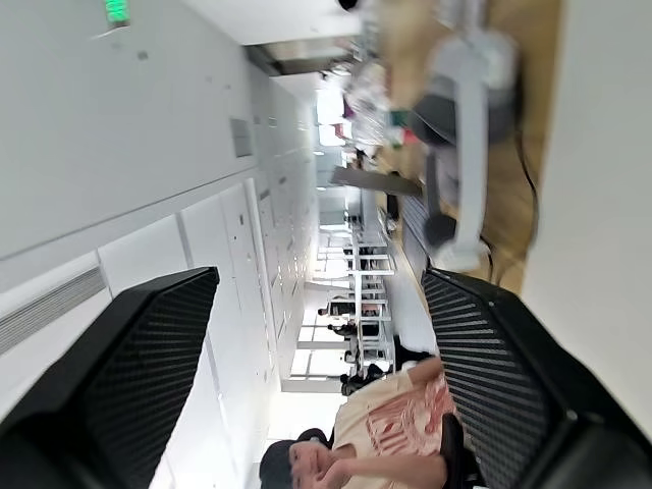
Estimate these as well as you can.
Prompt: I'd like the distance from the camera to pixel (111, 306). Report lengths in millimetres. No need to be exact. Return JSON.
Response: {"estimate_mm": 66}

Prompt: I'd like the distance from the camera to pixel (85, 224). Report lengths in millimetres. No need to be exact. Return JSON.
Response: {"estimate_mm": 1339}

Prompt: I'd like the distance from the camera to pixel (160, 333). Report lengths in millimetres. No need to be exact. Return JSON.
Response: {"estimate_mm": 68}

